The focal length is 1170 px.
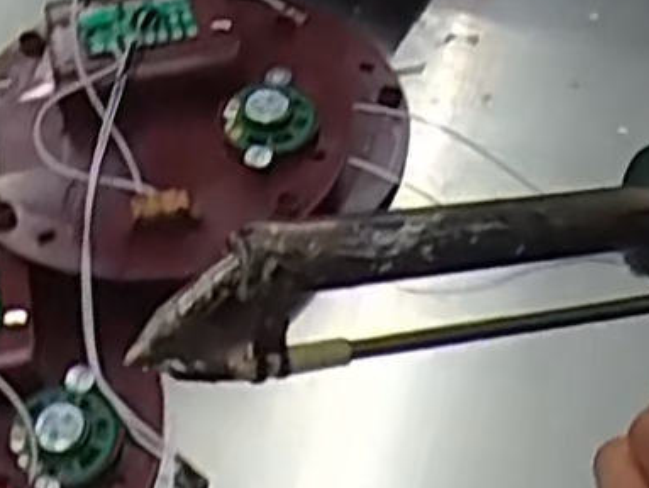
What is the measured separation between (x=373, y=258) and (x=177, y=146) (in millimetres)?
164

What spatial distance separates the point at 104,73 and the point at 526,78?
0.513ft

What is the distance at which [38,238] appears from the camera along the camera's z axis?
1.119ft

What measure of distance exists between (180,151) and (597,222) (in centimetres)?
16.8

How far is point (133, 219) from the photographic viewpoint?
33.3 centimetres

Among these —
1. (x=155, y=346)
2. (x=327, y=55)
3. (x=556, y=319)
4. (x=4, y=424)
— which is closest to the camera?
(x=155, y=346)

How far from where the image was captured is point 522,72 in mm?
428

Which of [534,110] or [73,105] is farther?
[534,110]

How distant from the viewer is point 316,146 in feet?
1.19

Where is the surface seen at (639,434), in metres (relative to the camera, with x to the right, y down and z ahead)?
(0.076, 0.046, 0.286)

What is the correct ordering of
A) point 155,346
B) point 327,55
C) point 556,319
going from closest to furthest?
point 155,346
point 556,319
point 327,55

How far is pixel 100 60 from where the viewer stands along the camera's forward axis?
1.192 feet

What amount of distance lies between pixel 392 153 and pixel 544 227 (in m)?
0.19

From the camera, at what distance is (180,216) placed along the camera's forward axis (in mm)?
336

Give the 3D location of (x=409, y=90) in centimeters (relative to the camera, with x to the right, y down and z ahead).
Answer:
(3.0, -5.5, 41.7)

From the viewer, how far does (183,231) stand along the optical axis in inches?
13.26

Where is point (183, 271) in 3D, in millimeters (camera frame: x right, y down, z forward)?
(-40, 8, 333)

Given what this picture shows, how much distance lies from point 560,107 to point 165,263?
164mm

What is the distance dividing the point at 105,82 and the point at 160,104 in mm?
18

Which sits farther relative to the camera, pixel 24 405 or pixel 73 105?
pixel 73 105

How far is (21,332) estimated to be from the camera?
327 millimetres

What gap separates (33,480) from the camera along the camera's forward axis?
0.31m

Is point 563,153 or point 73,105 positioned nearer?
point 73,105
